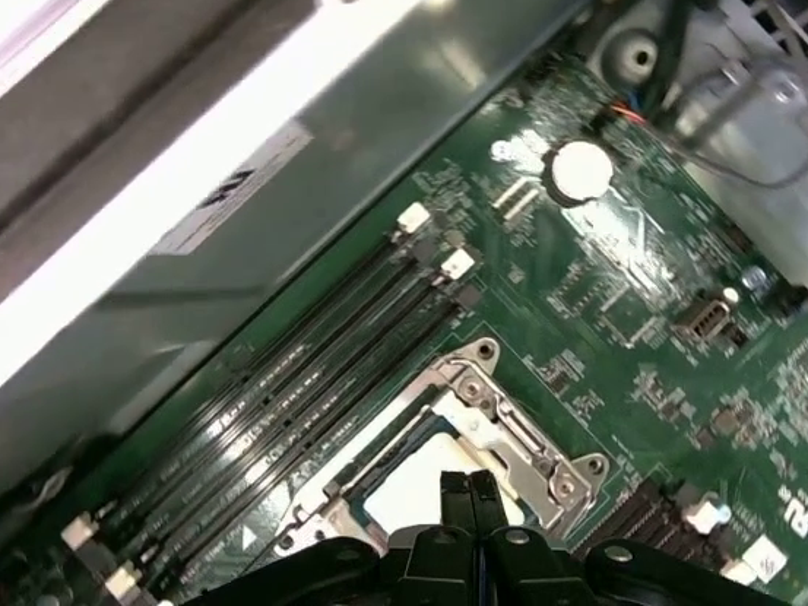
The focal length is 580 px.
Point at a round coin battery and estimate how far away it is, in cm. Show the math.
Location: (579, 168)
Edges: (544, 186), (611, 157)
Apparent size = sqrt((611 - 544)^2 + (186 - 157)^2) = 73 px
Real size: about 2.5 cm
Depth = focal length * real size / apparent size = 580 * 2.5 / 73 = 19.9 cm
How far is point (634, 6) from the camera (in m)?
0.23
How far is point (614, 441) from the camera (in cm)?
20.2
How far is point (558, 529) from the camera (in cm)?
19.7
